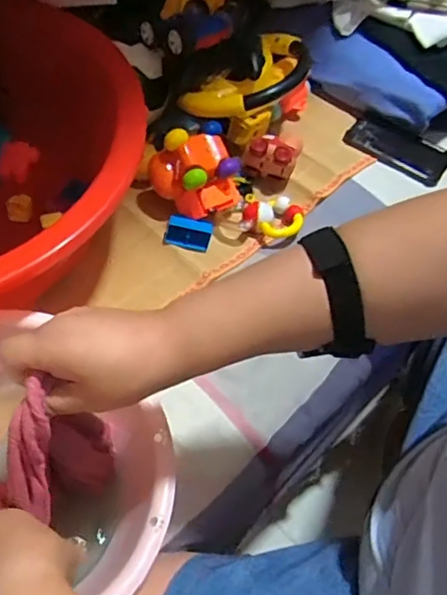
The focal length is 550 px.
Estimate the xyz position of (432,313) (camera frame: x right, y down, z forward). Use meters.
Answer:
(0.136, 0.012, 0.401)

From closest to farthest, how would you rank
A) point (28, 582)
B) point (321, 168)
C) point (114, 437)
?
1. point (28, 582)
2. point (114, 437)
3. point (321, 168)

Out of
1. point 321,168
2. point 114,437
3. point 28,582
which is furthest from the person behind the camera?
point 321,168

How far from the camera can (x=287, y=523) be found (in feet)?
3.469

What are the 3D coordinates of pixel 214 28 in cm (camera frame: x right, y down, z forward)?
(-1.9, -34.8, 73.6)

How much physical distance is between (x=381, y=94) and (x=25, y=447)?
72.2 centimetres

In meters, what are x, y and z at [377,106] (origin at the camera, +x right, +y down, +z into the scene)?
(0.214, -0.277, 0.860)

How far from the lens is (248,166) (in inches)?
31.60

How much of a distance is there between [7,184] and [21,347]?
1.470 ft

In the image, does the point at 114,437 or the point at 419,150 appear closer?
the point at 114,437

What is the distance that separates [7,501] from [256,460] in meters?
0.288

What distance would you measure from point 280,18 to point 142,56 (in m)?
0.240

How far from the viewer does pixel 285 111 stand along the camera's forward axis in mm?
870

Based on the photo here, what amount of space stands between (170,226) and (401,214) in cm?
37.4

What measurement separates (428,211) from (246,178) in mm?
434

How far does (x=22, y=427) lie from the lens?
1.252 ft

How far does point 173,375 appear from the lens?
1.280 ft

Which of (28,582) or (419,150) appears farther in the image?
(419,150)

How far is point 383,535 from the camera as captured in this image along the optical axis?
480 millimetres

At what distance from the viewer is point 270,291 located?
384 millimetres

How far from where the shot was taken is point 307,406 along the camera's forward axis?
2.264 feet

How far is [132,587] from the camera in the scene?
0.434 meters
